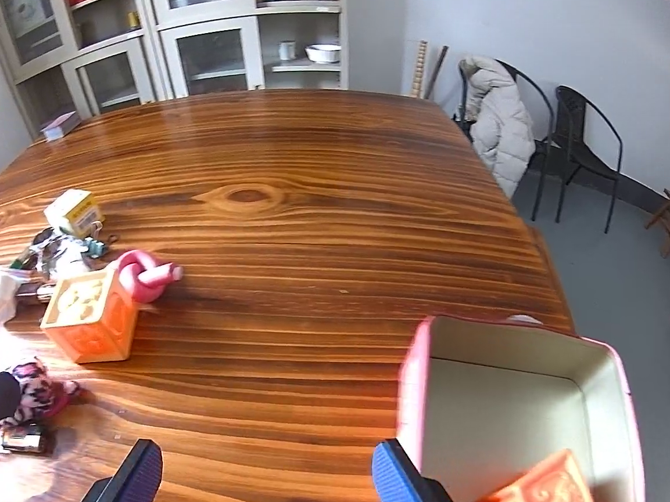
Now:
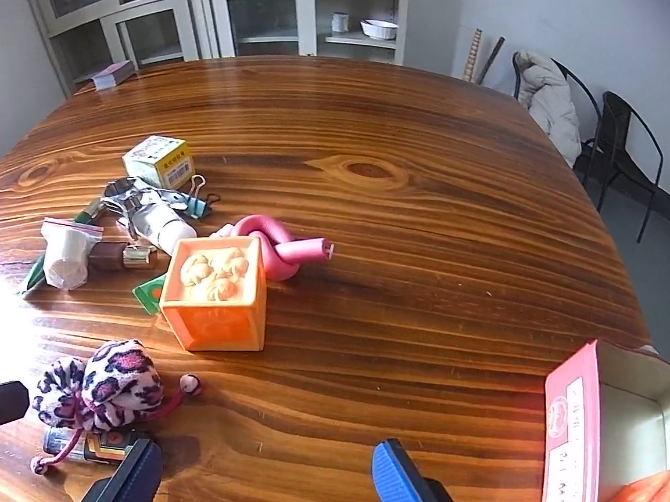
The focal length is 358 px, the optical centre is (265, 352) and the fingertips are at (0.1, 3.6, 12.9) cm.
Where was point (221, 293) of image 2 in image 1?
[81, 314]
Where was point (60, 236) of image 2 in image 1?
out of view
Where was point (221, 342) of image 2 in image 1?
[95, 354]
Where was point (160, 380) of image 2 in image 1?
[49, 384]
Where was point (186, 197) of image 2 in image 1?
[89, 240]
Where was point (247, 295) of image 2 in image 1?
[96, 314]
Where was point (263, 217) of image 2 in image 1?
[138, 251]
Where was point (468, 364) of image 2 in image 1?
[306, 358]
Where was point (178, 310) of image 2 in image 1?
[56, 330]
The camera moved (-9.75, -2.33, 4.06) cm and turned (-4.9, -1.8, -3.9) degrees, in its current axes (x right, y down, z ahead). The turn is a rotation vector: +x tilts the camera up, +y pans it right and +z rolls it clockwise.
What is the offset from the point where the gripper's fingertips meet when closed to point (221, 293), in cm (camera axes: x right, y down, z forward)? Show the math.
In image 1: (81, 314)
Lens distortion: too large to triangulate
Depth ≈ 19.0 cm
Right of the camera = (x − centre x) × depth / focal length = (221 − 265) × 19.0 / 358 = -2.3 cm
Down from the camera = (y − centre y) × depth / focal length = (293 − 352) × 19.0 / 358 = -3.1 cm
Offset = (right, down, depth) − fingertips = (-2.3, -3.1, 19.0) − (0.1, 3.6, 12.9) = (-2.4, -6.7, 6.1) cm
Would the fingertips close on that exact spot? no
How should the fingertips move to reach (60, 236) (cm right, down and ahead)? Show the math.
In image 1: out of view, so can't triangulate
Depth ≈ 24.8 cm
Right of the camera ≈ -16.8 cm
Down from the camera ≈ -9.6 cm
Offset = (right, down, depth) − fingertips = (-16.8, -9.6, 24.8) − (0.1, 3.6, 12.9) = (-16.9, -13.2, 11.9) cm
Would the fingertips close on that exact spot? no
